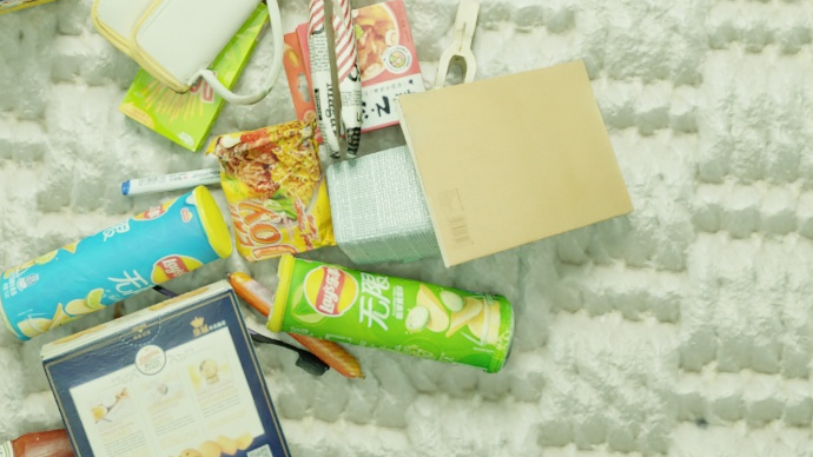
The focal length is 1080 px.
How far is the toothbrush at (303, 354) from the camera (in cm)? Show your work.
Edge pixels: (159, 285), (325, 372)
True size across the line of sight ~ 17.8 cm
Size in pixels = sqrt((325 - 159)**2 + (372 - 285)**2) = 187 px
Distance from the camera = focal length * true size / size in pixels = 1080 * 17.8 / 187 = 102.8 cm
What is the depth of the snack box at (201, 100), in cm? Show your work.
Edge pixels: (261, 3), (182, 147)
True size across the line of sight ~ 15.7 cm
Size in pixels = sqrt((261 - 182)**2 + (147 - 3)**2) = 164 px
Distance from the camera = focal length * true size / size in pixels = 1080 * 15.7 / 164 = 103.4 cm
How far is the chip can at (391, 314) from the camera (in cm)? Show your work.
Edge pixels: (275, 292), (513, 337)
True size across the line of sight ~ 22.0 cm
Size in pixels = sqrt((513 - 275)**2 + (337 - 292)**2) = 242 px
Distance from the camera = focal length * true size / size in pixels = 1080 * 22.0 / 242 = 98.2 cm
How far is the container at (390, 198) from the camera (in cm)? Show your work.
Edge pixels: (365, 154), (391, 263)
True size across the line of sight ~ 10.1 cm
Size in pixels = sqrt((391 - 365)**2 + (263 - 154)**2) = 112 px
Distance from the camera = focal length * true size / size in pixels = 1080 * 10.1 / 112 = 97.4 cm
